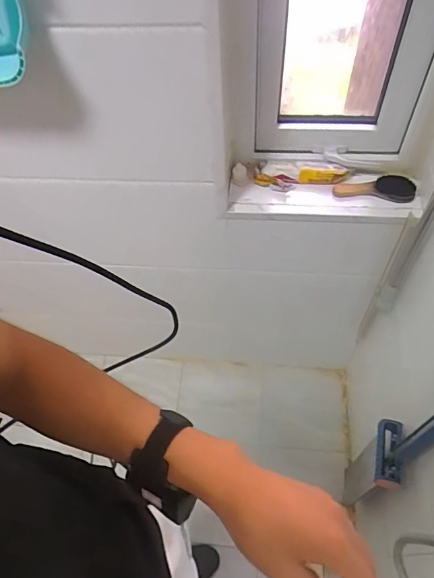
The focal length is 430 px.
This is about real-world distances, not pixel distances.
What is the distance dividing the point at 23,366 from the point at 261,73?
68.4 centimetres

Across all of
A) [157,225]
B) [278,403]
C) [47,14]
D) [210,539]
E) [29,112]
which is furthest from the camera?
[278,403]

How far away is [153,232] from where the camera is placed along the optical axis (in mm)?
1034

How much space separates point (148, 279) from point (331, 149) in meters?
0.565

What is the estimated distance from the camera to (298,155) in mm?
929

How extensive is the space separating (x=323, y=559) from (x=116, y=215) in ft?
2.693

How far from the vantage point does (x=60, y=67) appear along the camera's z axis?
641 mm

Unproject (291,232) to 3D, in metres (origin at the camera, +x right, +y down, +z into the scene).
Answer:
(0.165, -0.127, 0.960)

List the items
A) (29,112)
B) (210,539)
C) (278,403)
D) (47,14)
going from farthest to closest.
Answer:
(278,403)
(210,539)
(29,112)
(47,14)

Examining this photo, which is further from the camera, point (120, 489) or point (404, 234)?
point (404, 234)

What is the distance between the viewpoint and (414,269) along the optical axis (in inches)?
37.56

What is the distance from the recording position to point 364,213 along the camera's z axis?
2.894ft

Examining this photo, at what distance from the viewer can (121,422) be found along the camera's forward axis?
393mm

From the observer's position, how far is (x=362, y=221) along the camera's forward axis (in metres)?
0.895

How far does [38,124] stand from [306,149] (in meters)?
0.528

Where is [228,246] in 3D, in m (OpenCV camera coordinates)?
(0.027, -0.102, 1.031)

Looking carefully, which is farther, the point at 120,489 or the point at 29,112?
the point at 29,112

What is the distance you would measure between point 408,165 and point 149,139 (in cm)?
52.0

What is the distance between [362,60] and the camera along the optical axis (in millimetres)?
794

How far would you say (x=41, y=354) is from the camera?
0.396 m

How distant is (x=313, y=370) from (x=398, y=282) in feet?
2.166

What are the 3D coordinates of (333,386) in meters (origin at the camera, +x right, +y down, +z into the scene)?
(0.414, 0.347, 1.539)

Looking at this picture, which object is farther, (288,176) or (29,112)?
(288,176)
